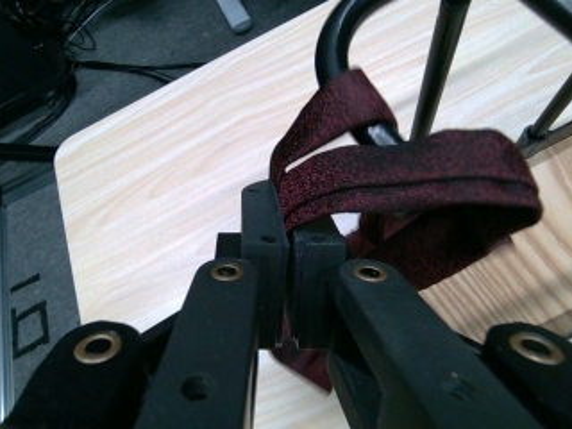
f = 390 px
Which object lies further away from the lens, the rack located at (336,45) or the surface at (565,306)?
the surface at (565,306)

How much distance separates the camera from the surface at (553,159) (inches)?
~10.0 inches

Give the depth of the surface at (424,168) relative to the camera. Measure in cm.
~8.8 centimetres

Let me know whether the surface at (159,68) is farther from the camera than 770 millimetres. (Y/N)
Y

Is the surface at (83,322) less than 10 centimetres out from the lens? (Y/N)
N

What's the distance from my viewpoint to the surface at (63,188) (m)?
~0.335 metres

